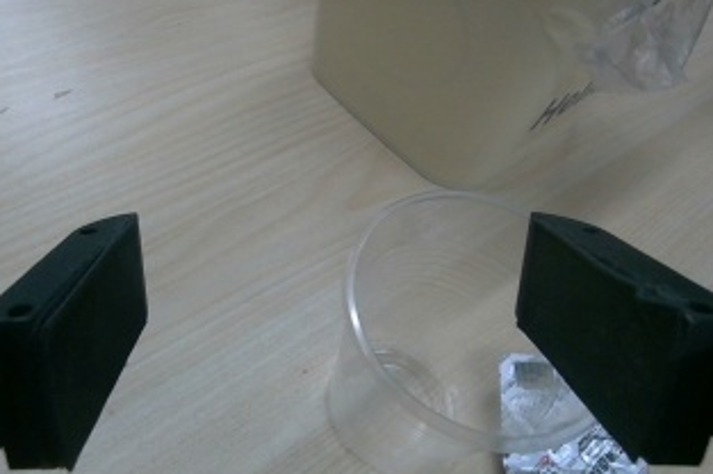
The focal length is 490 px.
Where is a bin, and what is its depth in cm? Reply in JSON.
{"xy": [474, 60], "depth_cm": 21.2}
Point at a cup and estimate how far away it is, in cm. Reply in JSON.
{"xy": [440, 320], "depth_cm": 22.2}
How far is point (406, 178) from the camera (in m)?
0.273
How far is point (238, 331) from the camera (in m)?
0.209
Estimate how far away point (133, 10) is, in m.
0.344
